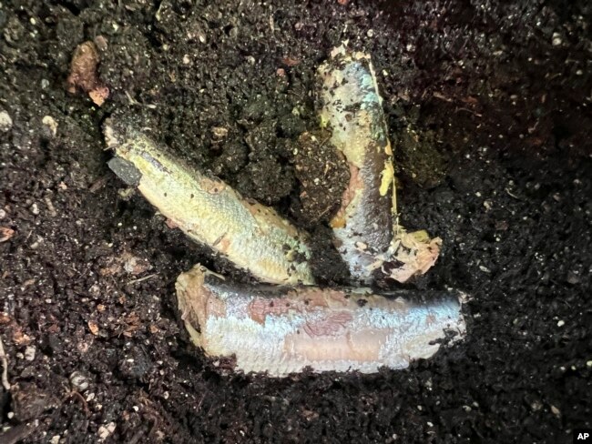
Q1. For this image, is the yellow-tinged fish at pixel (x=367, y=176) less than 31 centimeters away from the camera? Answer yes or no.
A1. Yes

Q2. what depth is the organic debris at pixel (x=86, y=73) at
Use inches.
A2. Somewhere near 7.2 inches.

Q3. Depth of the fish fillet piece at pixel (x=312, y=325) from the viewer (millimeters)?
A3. Roughly 202 millimeters.

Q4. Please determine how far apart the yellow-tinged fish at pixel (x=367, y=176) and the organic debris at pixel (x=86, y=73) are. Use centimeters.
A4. Close to 8.1 centimeters.

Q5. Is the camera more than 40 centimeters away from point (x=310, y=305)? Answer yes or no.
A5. No

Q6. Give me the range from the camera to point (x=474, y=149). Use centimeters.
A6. The depth is 20.6 centimeters.

